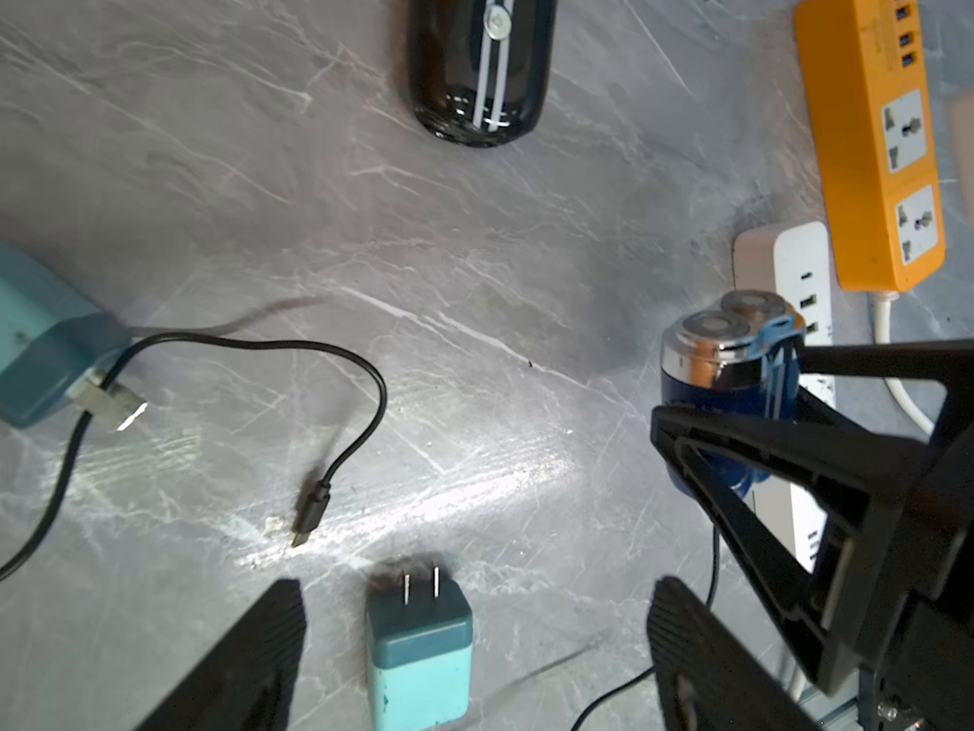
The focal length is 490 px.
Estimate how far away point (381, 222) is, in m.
0.195
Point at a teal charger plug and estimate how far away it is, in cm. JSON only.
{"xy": [416, 623], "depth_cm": 19.3}
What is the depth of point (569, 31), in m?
0.216
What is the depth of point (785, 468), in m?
0.133
